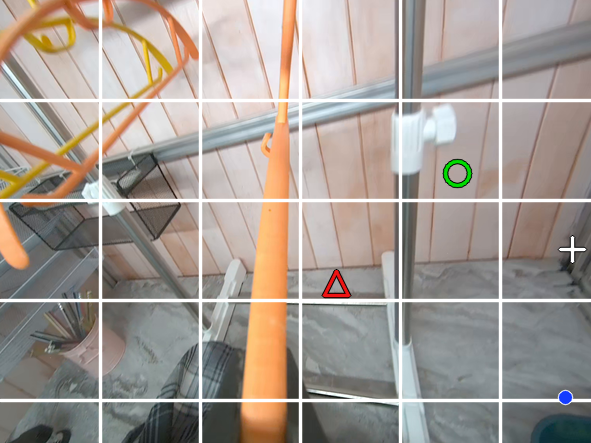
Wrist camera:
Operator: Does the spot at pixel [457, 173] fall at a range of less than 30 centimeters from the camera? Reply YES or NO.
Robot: NO
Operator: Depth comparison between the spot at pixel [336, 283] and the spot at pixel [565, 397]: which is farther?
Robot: The spot at pixel [336, 283]
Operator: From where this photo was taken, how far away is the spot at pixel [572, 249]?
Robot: Approx. 52.4 centimeters
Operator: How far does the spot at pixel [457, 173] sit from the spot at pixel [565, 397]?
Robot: Approx. 32.0 centimeters
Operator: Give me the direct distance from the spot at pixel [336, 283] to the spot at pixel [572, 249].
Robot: Approx. 41.2 centimeters
